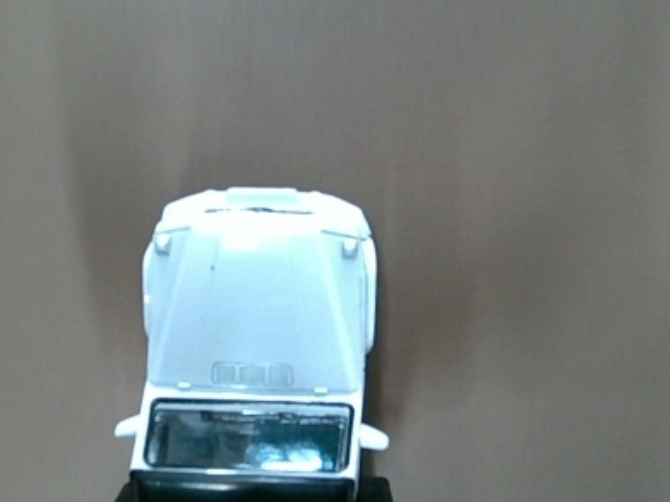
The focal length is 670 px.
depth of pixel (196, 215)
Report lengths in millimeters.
Approx. 144 millimeters
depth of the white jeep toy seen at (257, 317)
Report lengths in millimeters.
Approx. 142 millimeters
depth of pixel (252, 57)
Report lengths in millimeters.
Approx. 158 millimeters
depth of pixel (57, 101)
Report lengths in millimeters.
Approx. 159 millimeters
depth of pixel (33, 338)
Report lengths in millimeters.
Approx. 169 millimeters
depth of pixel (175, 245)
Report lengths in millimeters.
Approx. 143 millimeters
